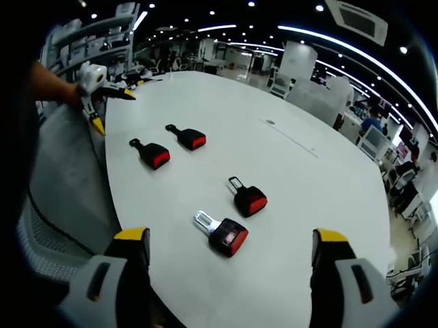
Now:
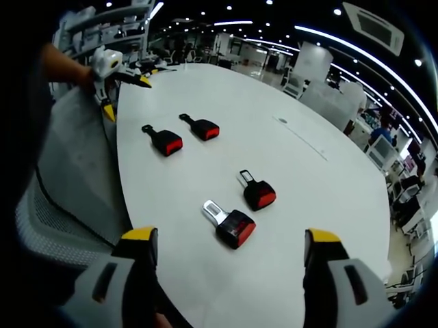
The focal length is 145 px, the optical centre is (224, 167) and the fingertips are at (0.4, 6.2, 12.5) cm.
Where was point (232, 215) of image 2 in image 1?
[223, 224]
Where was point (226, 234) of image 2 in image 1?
[219, 244]
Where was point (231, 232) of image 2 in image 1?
[224, 241]
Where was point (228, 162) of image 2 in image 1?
[216, 170]
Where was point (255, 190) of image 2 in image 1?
[245, 196]
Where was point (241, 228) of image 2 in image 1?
[233, 236]
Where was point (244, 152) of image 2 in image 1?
[233, 157]
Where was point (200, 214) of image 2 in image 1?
[191, 225]
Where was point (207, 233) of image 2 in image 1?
[200, 243]
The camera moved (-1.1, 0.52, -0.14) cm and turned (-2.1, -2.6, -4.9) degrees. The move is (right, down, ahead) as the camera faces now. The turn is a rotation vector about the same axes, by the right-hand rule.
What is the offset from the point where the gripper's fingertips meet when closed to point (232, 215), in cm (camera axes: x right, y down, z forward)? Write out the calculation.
In image 1: (223, 224)
Lens distortion: small
Corrected for the turn = (223, 224) rotated by (2.1, 2.6, 4.9) degrees = (225, 218)
Shift in x = 225 − 232 = -7 px, too small to triangulate
Depth ≈ 21.2 cm
Right of the camera ≈ 1.2 cm
Down from the camera ≈ 7.3 cm
Offset = (right, down, depth) − fingertips = (1.2, 7.3, 21.2) − (0.4, 6.2, 12.5) = (0.8, 1.1, 8.7) cm
Between the fingers? no
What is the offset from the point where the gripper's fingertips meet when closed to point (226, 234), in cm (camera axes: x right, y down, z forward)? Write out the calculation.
In image 1: (219, 244)
Lens distortion: small
Corrected for the turn = (219, 244) rotated by (2.1, 2.6, 4.9) degrees = (219, 237)
Shift in x = 219 − 226 = -7 px, too small to triangulate
Depth ≈ 19.4 cm
Right of the camera ≈ 0.4 cm
Down from the camera ≈ 9.7 cm
Offset = (right, down, depth) − fingertips = (0.4, 9.7, 19.4) − (0.4, 6.2, 12.5) = (0.0, 3.5, 6.9) cm
Between the fingers? no
